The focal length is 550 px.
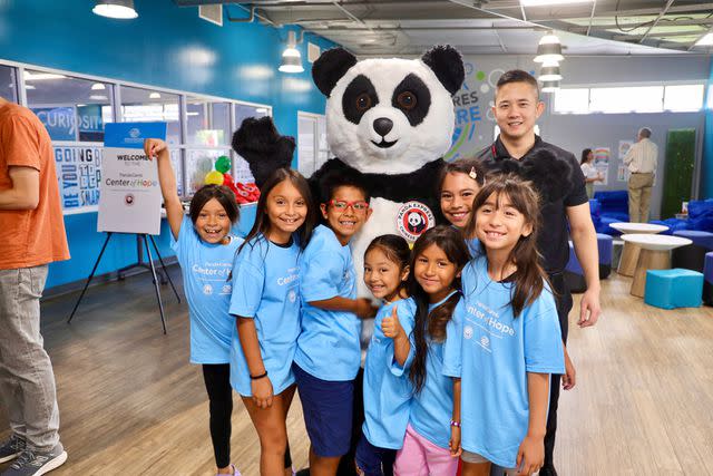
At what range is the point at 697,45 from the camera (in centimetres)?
806

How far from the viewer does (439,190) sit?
65.8 inches

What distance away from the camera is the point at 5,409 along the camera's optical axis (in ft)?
8.46

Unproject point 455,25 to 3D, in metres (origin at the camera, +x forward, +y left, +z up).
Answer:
(8.30, -1.49, 3.21)

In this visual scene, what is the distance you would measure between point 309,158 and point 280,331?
29.6ft

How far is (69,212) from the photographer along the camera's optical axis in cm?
474

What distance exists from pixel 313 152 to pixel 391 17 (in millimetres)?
3640

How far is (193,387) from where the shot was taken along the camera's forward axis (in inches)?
117

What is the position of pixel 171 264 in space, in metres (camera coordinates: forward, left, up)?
(6.02, 2.03, -0.29)

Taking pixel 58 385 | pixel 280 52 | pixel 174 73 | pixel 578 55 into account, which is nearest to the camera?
pixel 58 385

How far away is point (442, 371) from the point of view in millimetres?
1363

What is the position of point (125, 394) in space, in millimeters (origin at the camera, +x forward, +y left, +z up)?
(2867, 1205, -813)

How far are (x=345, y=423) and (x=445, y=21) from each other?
7628 millimetres

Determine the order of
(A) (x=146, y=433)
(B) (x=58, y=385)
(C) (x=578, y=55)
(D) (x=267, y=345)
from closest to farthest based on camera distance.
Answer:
(D) (x=267, y=345), (A) (x=146, y=433), (B) (x=58, y=385), (C) (x=578, y=55)

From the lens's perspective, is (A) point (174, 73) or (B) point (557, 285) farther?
(A) point (174, 73)

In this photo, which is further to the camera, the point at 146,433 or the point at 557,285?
the point at 146,433

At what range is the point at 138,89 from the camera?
5621mm

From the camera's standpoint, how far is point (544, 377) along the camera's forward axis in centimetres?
129

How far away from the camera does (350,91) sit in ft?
5.66

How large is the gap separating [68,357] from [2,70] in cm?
233

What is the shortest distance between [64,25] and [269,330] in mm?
4322

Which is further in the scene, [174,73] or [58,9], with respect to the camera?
[174,73]

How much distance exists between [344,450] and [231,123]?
6349 millimetres
